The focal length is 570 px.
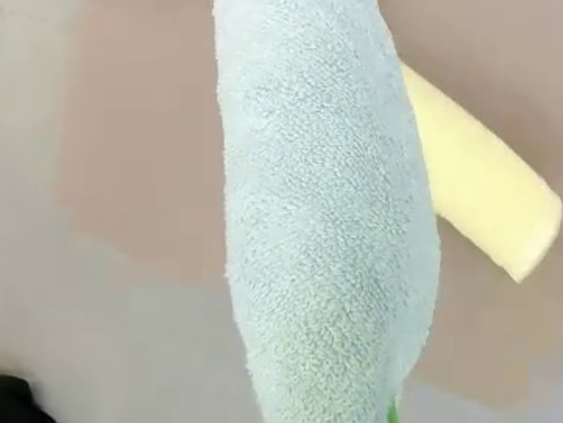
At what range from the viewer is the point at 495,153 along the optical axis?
0.433 meters

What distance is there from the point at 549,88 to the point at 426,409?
1.359m

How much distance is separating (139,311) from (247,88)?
1.735 metres

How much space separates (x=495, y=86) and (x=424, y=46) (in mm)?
71

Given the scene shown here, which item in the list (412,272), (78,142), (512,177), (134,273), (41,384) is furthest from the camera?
(41,384)

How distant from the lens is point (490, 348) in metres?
0.548

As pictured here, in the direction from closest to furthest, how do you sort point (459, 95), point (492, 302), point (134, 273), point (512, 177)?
point (512, 177) → point (459, 95) → point (492, 302) → point (134, 273)

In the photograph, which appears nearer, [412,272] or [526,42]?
[412,272]

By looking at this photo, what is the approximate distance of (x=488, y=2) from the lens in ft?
1.453

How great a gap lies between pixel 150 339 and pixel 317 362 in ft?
5.927

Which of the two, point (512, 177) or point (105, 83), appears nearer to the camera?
point (512, 177)

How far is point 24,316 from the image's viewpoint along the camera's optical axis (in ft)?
6.506

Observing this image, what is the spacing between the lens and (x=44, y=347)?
2007 mm

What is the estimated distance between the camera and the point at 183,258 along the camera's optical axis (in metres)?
0.619

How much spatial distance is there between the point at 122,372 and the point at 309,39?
1.964 metres

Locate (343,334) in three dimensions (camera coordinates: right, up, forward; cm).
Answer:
(1.4, -2.6, 11.9)

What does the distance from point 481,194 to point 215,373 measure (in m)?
1.517

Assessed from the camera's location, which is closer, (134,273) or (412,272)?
(412,272)

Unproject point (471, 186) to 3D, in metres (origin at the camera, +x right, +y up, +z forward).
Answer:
(0.150, 0.022, 0.432)

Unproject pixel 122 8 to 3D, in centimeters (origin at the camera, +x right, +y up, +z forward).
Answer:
(-16.0, 20.8, 53.6)

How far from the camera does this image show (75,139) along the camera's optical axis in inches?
23.79

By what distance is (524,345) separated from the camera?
0.535 meters

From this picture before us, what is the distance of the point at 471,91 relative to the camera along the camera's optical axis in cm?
47.3
